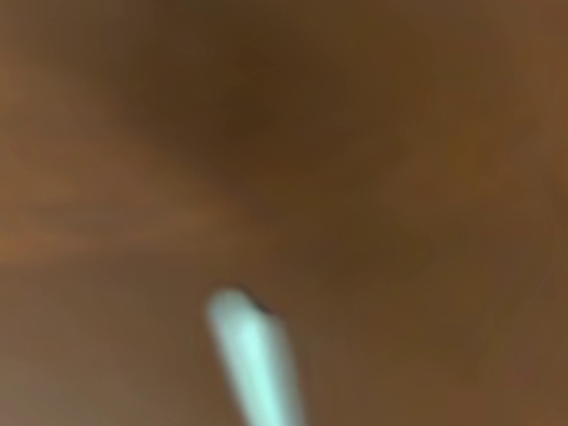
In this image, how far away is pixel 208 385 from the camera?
350 millimetres

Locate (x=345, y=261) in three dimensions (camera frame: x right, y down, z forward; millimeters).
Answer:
(28, 24, 380)

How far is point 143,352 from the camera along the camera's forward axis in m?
0.35

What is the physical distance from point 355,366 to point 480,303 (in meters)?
0.07

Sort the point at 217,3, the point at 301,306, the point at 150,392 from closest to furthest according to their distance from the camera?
the point at 150,392
the point at 301,306
the point at 217,3

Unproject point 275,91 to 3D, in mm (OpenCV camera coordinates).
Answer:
(-6, -61, 390)

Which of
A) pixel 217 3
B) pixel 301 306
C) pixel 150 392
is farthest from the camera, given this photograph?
pixel 217 3

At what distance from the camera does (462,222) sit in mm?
398

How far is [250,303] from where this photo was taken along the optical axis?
1.182 ft

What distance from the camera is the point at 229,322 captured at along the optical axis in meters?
0.35

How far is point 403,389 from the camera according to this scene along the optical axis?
372 mm

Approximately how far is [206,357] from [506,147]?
0.19 metres

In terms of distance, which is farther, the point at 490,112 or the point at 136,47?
the point at 490,112

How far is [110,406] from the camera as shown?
0.34m

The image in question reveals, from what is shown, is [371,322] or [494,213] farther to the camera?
[494,213]

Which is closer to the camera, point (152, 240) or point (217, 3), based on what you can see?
point (152, 240)

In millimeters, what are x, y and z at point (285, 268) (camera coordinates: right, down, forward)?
(-1, 27, 371)

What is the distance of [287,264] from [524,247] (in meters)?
0.12

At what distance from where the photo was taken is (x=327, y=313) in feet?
1.22

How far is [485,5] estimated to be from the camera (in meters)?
0.43

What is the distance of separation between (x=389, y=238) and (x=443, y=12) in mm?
128

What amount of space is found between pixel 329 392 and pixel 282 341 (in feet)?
0.10

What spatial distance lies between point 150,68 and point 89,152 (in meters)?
0.05
